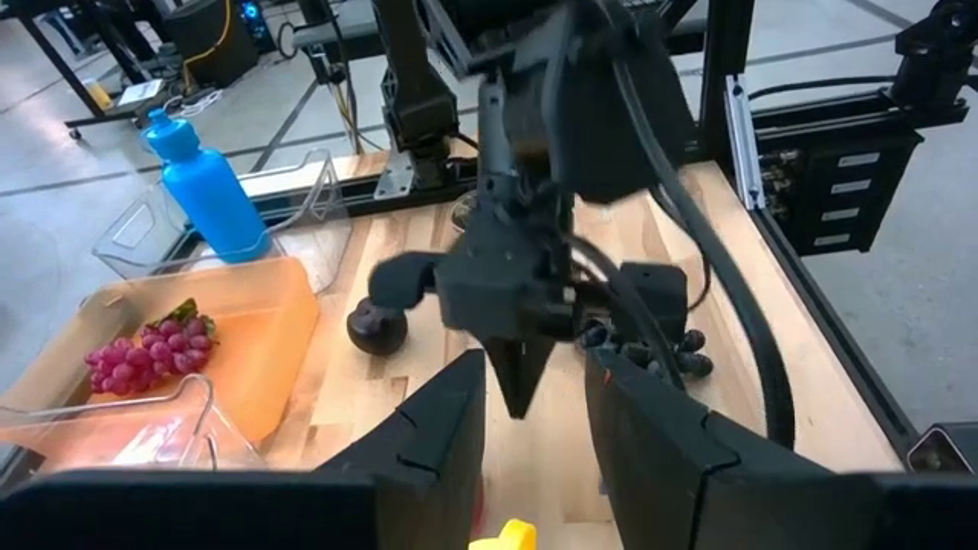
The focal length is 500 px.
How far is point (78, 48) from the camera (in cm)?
426.8
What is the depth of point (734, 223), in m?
0.53
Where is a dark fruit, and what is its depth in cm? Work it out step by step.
Pixel: (375, 323)
Edges: (347, 317), (405, 340)
Size in pixels = √((405 - 347)² + (340 - 317)²) = 62 px
Real size ≈ 5.9 cm
Depth = focal length · real size / size in pixels = 500 · 5.9 / 62 = 47.6 cm
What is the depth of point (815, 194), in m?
0.65
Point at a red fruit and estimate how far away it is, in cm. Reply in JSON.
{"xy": [178, 342], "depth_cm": 50.6}
